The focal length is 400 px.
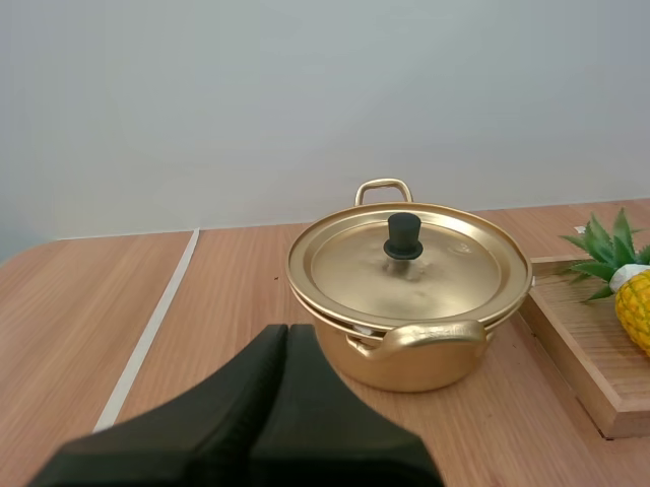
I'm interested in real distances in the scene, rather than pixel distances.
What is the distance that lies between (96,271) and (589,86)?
0.576m

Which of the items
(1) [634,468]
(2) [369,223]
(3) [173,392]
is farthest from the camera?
(2) [369,223]

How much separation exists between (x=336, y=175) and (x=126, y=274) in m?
0.257

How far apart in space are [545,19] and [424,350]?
0.372 meters

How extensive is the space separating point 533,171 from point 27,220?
0.621 metres

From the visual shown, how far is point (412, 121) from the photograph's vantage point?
44.1cm

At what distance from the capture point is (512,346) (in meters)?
0.301

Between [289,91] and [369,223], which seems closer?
[369,223]

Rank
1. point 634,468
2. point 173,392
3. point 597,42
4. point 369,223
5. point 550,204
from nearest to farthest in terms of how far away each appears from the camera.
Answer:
point 634,468
point 173,392
point 369,223
point 597,42
point 550,204

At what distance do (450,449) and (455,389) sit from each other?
46mm

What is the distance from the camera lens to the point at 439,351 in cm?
22.5

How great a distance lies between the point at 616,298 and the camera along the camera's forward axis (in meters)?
0.285

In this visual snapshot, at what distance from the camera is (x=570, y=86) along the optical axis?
42.9 cm

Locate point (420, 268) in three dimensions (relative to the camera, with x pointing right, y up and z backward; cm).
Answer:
(6.0, -1.7, -26.7)

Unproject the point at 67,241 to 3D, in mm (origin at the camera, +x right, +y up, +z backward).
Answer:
(-330, 1, -488)

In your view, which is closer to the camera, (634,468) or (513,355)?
(634,468)

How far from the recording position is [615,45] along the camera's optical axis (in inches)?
16.16

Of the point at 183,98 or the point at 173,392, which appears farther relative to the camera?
the point at 183,98

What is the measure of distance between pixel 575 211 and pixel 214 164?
1.440ft

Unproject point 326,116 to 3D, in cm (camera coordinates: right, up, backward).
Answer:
(-0.6, 13.9, -43.4)

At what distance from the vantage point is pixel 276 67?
1.329ft

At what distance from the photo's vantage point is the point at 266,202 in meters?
0.482

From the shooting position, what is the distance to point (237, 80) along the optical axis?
16.13 inches
